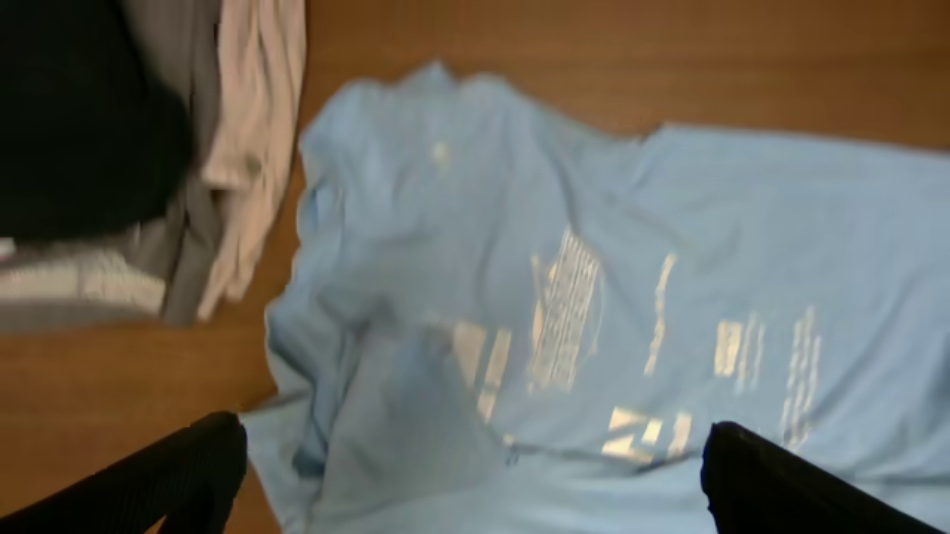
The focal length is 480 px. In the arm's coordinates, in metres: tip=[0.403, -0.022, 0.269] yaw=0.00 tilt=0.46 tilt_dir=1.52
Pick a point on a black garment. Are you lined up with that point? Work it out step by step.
Black garment: at (94, 123)
Where the gripper would land: (466, 313)
Offset right in the picture ≈ -0.202 m
Offset up in the picture ≈ 0.110 m
Picture right, in the arm's axes = (cos(yaw), sin(yaw)) = (cos(0.00), sin(0.00)) = (1.000, 0.000)
Picture up, in the arm's axes = (-sin(yaw), cos(yaw)) = (0.000, 1.000)
Move = offset right * picture right + offset up * picture up = -0.202 * (1.000, 0.000) + 0.110 * (0.000, 1.000) = (-0.202, 0.110) m
Target = tip + move = (0.403, -0.022) + (-0.202, 0.110) = (0.201, 0.088) m
Distance to move = sqrt((-0.202)^2 + 0.110^2) = 0.230 m
Lined up (within 0.02 m)? 0.230 >= 0.02, so no
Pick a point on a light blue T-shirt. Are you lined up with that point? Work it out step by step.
Light blue T-shirt: at (579, 291)
Where the gripper would land: (466, 313)
Offset right in the picture ≈ 0.088 m
Offset up in the picture ≈ 0.018 m
Picture right, in the arm's axes = (cos(yaw), sin(yaw)) = (cos(0.00), sin(0.00)) = (1.000, 0.000)
Picture up, in the arm's axes = (-sin(yaw), cos(yaw)) = (0.000, 1.000)
Move = offset right * picture right + offset up * picture up = 0.088 * (1.000, 0.000) + 0.018 * (0.000, 1.000) = (0.088, 0.018) m
Target = tip + move = (0.403, -0.022) + (0.088, 0.018) = (0.491, -0.004) m
Distance to move = sqrt(0.088^2 + 0.018^2) = 0.090 m
Lined up (within 0.02 m)? 0.090 >= 0.02, so no
